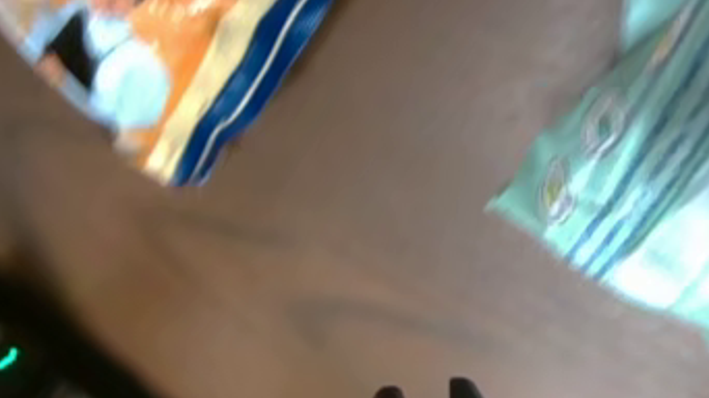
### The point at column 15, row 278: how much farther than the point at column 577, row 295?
About 316 mm further away.

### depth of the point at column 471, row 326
I'd say 207 mm.

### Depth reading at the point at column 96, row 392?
Approximately 443 mm.

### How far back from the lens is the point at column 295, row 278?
I'd say 257 mm.

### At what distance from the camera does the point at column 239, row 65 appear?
Around 171 mm.

